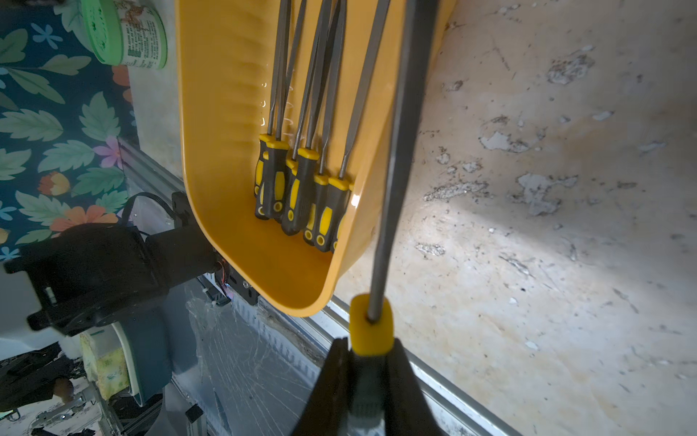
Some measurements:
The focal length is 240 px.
distance camera to the spot at pixel [480, 371]:
17.4 centimeters
foreground pick, the spot at pixel [73, 243] vs the spot at pixel [325, 66]:
the spot at pixel [325, 66]
depth reading for the spot at pixel [492, 352]:
16.6 centimeters
depth at the spot at pixel [441, 113]:
14.6 centimeters
deeper of the spot at pixel [105, 372] and the spot at pixel [365, 372]:
the spot at pixel [105, 372]
